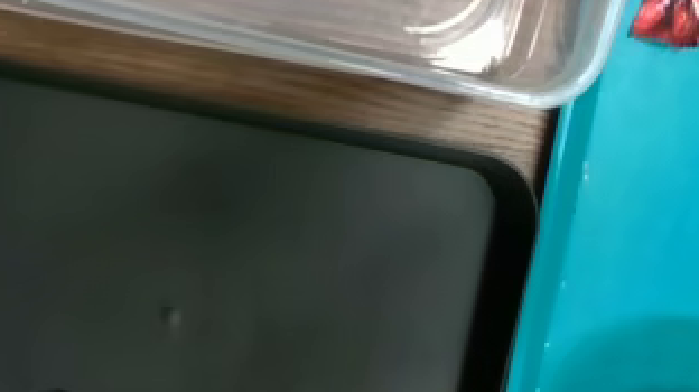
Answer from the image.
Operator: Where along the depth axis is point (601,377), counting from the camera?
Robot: Estimated at 12.1 in.
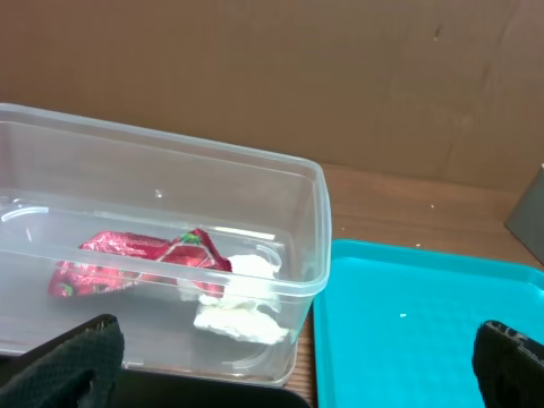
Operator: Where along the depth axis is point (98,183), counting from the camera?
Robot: Estimated at 15.1 in.
